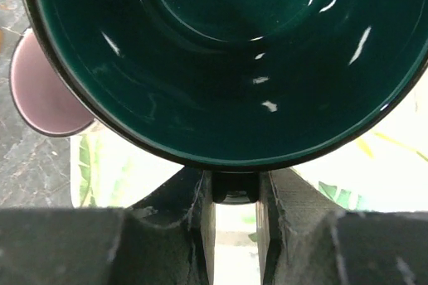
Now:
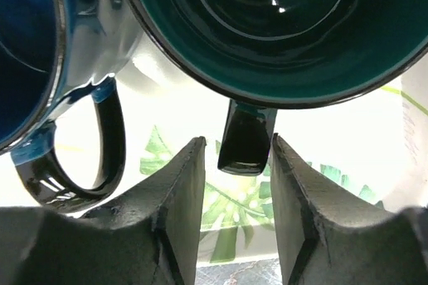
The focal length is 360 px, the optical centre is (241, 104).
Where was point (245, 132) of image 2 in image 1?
moved
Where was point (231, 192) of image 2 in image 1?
hidden
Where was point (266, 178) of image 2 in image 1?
hidden
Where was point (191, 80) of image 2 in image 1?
hidden
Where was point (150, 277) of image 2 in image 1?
on the gripper
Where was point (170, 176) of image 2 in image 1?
on the gripper
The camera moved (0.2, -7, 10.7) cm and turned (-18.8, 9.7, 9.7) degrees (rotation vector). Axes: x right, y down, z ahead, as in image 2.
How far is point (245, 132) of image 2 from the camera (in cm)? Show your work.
Match in image 1: it moved, so can't triangulate
Depth by eye ≈ 11.4 cm
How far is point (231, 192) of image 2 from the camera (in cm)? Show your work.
Match in image 1: hidden, so can't triangulate
Depth by eye ≈ 20.0 cm
